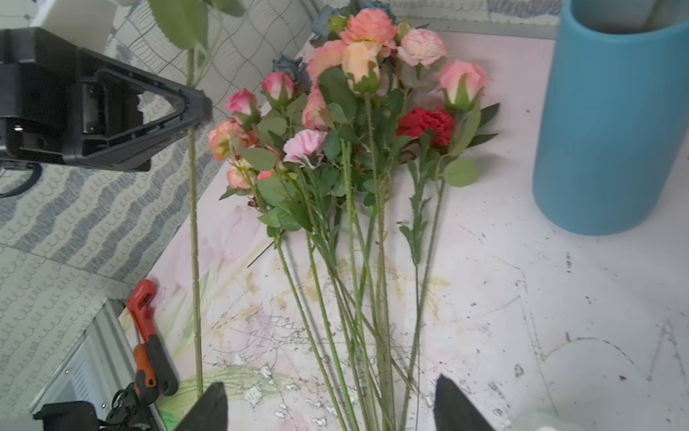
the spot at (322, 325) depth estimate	43 centimeters
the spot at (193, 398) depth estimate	47 centimeters
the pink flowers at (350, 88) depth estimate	42 centimeters
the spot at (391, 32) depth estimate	44 centimeters
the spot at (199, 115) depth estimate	20 centimeters
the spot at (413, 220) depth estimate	43 centimeters
